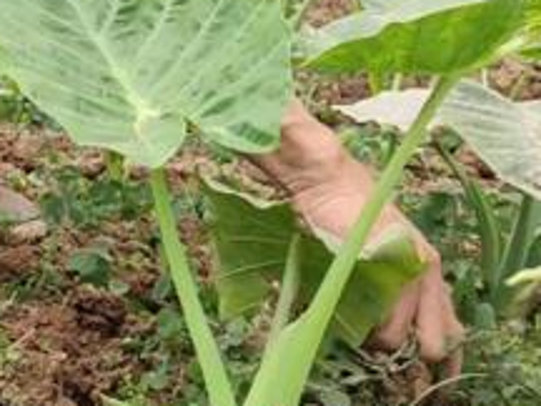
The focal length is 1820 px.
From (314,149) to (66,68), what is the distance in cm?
26

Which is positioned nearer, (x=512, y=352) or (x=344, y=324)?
(x=344, y=324)

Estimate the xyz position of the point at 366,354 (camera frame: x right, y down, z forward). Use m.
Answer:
(0.09, 0.14, 1.71)

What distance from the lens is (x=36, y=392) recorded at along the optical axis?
1673mm

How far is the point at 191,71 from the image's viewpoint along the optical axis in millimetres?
1356

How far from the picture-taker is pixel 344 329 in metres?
1.54

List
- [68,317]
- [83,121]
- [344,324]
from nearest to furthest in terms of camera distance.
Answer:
[83,121] → [344,324] → [68,317]

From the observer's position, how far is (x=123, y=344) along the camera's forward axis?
6.03ft

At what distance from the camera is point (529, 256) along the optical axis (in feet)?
6.83

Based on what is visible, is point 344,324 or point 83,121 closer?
point 83,121

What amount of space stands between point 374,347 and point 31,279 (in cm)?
49

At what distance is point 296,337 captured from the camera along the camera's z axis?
1.38 metres

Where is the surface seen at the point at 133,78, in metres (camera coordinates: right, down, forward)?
(-0.10, -0.09, 1.35)

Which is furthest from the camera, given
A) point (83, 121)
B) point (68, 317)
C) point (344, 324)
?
point (68, 317)

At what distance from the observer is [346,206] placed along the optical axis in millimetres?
1502

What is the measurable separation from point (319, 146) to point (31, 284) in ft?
1.83

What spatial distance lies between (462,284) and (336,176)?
489 mm

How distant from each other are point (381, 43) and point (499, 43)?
10 centimetres

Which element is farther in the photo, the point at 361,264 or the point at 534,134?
the point at 534,134

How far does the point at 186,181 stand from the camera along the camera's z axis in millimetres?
2377

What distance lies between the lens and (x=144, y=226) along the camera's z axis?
217cm

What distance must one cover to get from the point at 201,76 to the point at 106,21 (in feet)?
0.27

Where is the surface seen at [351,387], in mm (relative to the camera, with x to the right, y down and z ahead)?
(77, 175, 1755)
